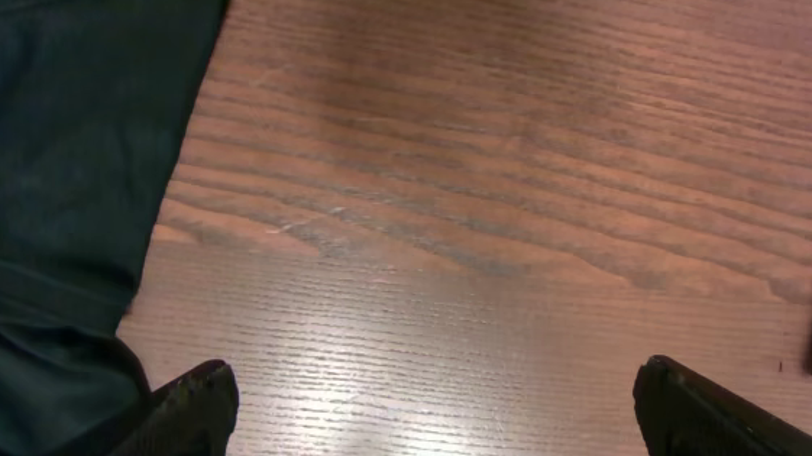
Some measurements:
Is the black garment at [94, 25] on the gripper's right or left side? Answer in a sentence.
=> To line up with the black garment at [94, 25], the gripper must shift left.
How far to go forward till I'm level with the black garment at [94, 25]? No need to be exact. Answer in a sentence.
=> Moving straight along its axis, the tool tip reaches the level of the black garment at [94, 25] after 15 cm.
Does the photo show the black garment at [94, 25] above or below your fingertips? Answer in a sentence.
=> The black garment at [94, 25] appears above the fingertips in the photo.
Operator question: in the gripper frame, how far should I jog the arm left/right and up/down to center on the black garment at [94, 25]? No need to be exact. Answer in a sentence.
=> To line the gripper up with the black garment at [94, 25] in its own frame, it should move 15 cm left and 6 cm up.
